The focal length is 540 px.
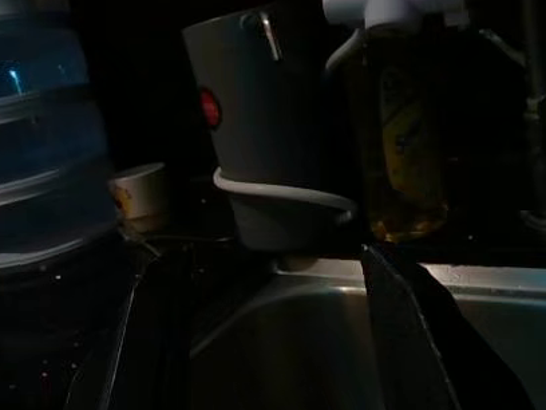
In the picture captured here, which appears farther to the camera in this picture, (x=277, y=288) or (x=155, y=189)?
(x=155, y=189)

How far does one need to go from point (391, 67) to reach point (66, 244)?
46.2 cm

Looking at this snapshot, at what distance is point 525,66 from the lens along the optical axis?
16.74 inches

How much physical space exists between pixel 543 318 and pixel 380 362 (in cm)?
37.3

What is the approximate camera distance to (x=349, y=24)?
0.331m

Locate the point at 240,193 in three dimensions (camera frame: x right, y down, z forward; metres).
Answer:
(-0.032, -0.012, 0.532)

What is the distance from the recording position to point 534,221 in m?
0.463

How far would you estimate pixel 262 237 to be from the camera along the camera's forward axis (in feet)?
1.809

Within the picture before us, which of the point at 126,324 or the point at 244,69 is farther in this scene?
the point at 244,69

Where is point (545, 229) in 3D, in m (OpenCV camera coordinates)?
(0.218, 0.019, 0.455)

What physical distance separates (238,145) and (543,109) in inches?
10.11

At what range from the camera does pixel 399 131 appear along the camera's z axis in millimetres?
471

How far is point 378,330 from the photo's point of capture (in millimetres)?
100

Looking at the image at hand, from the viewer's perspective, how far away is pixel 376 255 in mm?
105

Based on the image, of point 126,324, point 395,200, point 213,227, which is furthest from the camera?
point 213,227

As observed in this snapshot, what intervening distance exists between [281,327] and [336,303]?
0.057 metres

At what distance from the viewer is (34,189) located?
2.163 ft

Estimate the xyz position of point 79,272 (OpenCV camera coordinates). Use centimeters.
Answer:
(-23.0, 8.0, 63.9)

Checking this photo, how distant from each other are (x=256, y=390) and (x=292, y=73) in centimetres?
29.5

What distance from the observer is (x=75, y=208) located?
704 millimetres

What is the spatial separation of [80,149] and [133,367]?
71.9 centimetres

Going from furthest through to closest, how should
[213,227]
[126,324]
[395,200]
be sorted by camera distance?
[213,227] → [395,200] → [126,324]

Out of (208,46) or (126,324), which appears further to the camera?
(208,46)
